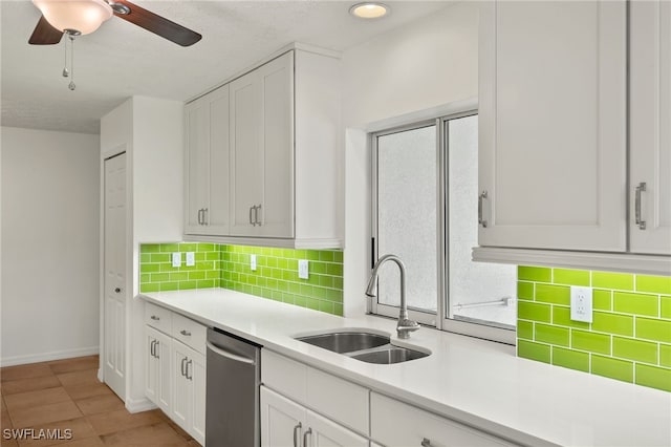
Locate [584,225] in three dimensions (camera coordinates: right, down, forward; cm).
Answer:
(72, 0, 147)

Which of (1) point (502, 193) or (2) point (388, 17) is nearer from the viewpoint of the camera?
(1) point (502, 193)

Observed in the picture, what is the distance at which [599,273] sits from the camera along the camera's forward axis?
1830 millimetres

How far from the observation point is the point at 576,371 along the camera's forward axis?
1.87m

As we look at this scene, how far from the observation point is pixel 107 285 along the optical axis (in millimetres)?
4555

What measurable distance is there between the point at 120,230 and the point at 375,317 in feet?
8.04

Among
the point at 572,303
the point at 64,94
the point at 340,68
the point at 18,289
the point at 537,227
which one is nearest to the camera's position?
the point at 537,227

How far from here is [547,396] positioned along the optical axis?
1600 mm

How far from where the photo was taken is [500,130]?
1.72 m

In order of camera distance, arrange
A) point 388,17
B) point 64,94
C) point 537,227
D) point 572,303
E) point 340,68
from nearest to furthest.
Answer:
point 537,227, point 572,303, point 388,17, point 340,68, point 64,94

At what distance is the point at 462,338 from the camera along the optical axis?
2.40 metres

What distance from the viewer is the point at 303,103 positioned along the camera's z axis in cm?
286

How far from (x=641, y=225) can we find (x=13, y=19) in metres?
2.74

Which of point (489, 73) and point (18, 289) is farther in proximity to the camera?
point (18, 289)

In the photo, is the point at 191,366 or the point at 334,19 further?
the point at 191,366

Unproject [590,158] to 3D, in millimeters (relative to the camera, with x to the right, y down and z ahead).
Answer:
(730, -184, 1466)

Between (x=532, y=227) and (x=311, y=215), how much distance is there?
1.48 m

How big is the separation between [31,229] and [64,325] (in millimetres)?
1072

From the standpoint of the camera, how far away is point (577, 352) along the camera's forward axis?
189 centimetres

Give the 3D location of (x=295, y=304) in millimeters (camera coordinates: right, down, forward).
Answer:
(-273, 549, 3461)

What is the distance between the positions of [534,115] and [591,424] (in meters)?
0.91

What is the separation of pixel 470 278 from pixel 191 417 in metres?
1.94

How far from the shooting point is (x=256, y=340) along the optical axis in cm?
247
